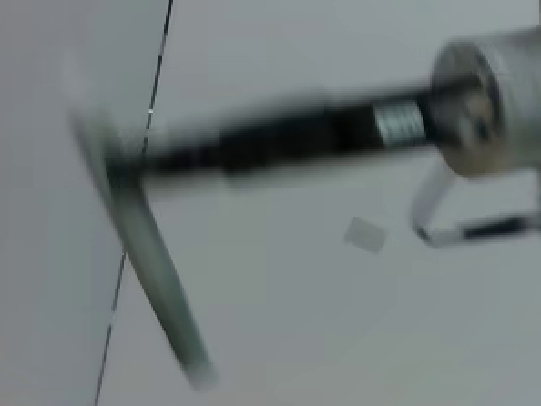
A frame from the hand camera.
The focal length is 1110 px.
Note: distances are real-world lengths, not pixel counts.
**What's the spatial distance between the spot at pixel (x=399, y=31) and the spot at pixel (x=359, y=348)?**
around 0.250 m

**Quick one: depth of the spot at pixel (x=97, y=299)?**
around 0.916 m

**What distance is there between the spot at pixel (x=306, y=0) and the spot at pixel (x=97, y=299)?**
around 0.298 m

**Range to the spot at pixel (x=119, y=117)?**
around 0.897 m

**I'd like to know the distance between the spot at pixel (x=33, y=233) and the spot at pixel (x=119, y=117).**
around 0.144 m

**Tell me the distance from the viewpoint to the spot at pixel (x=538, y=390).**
around 0.835 m

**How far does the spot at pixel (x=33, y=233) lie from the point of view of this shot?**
around 0.799 m

